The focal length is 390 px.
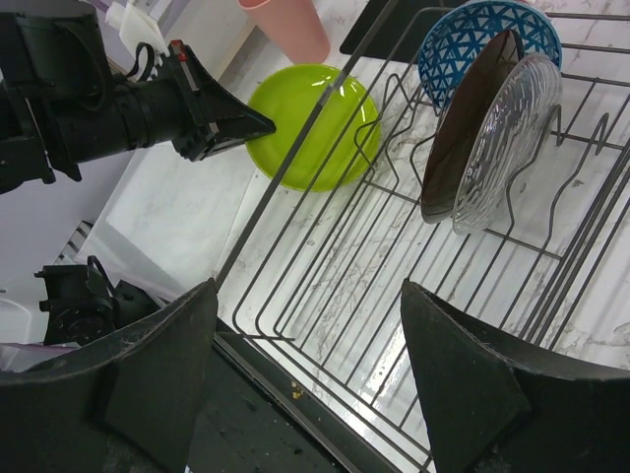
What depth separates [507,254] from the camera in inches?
13.84

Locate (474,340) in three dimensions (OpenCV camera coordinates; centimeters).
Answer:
(3.7, 2.4, 8.8)

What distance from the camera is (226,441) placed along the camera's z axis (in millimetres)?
417

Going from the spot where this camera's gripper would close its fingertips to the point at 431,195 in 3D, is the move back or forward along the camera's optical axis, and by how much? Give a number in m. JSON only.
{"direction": "forward", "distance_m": 0.137}

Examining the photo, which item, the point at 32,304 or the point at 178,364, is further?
the point at 32,304

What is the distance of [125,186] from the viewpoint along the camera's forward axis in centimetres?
69.4

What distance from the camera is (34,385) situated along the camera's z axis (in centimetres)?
5.3

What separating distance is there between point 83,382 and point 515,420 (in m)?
0.074

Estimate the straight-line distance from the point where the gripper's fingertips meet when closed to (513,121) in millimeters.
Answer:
200

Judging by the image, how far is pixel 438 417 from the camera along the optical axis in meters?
0.107

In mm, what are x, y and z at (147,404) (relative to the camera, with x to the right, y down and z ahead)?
(-38, 38, 87)

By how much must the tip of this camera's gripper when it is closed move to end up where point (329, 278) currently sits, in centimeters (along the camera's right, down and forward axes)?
(2.0, 2.5, 28.2)

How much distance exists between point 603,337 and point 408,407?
0.550 feet

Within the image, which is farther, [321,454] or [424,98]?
[424,98]

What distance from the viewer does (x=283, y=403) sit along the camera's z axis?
1.331ft

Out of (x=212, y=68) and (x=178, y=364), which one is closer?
(x=178, y=364)

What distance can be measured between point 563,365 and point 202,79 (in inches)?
15.27

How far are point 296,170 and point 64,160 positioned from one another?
22.5cm

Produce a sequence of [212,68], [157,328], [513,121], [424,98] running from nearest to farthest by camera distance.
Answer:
[157,328] < [513,121] < [424,98] < [212,68]

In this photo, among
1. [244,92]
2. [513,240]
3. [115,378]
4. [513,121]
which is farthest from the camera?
[244,92]

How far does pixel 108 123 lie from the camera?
0.317m

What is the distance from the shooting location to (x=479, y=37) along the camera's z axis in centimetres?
32.3

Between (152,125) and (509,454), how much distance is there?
35.3 centimetres

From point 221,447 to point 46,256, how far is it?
20.81 inches

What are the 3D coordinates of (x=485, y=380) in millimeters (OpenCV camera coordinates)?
(35, 29, 77)

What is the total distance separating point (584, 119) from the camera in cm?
36.0

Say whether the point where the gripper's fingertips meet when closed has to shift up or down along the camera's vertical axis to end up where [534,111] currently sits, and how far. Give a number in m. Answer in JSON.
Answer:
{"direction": "up", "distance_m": 0.109}
